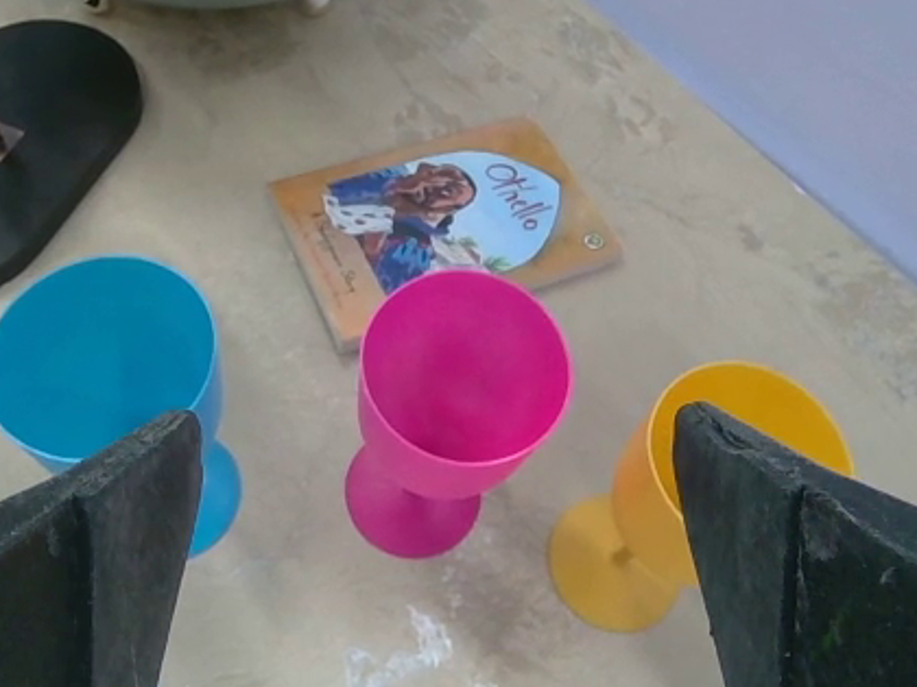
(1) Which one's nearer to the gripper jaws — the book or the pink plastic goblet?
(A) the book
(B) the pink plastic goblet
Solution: B
